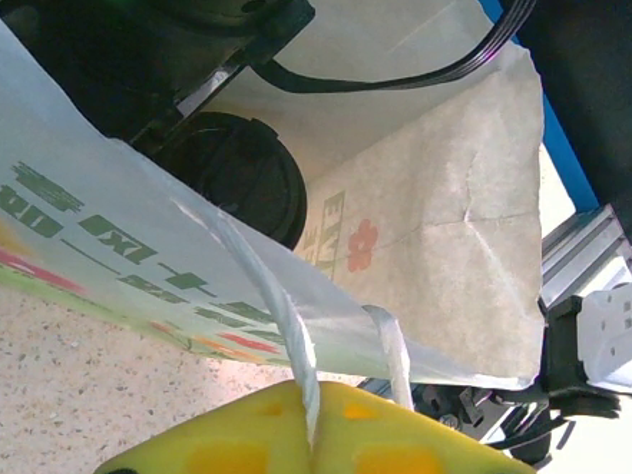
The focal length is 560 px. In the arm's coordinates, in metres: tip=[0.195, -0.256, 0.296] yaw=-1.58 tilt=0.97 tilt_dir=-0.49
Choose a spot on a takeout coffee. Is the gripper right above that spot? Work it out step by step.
Takeout coffee: at (241, 175)
Going straight down, the gripper lands at: (38, 409)
Offset right in the picture ≈ 0.048 m
Offset up in the picture ≈ 0.103 m
Picture right, in the arm's axes = (cos(yaw), sin(yaw)) = (cos(-1.58), sin(-1.58)) = (-0.009, -1.000)
Picture up, in the arm's axes = (-sin(yaw), cos(yaw)) = (1.000, -0.009)
Move = offset right * picture right + offset up * picture up = 0.048 * (-0.009, -1.000) + 0.103 * (1.000, -0.009) = (0.103, -0.049) m
Target = tip + move = (0.195, -0.256) + (0.103, -0.049) = (0.298, -0.305) m
Length of the move = sqrt(0.103^2 + (-0.049)^2) = 0.114 m
Lined up (within 0.02 m)? 0.114 >= 0.02, so no
